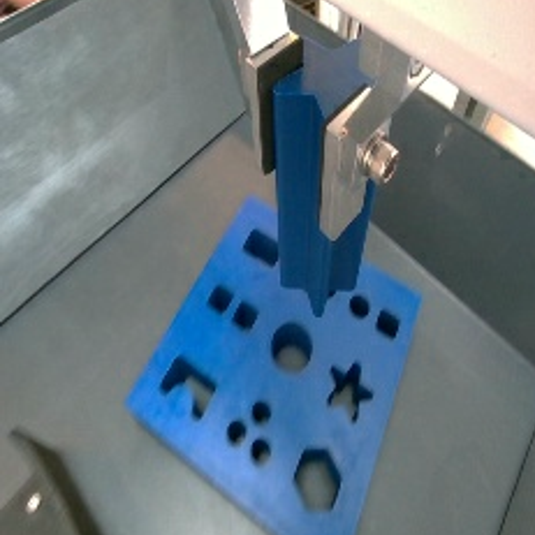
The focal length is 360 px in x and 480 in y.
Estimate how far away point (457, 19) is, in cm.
6.3
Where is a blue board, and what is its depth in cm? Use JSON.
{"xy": [286, 411], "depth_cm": 34.7}
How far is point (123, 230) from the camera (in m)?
0.49
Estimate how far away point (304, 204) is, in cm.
15.7
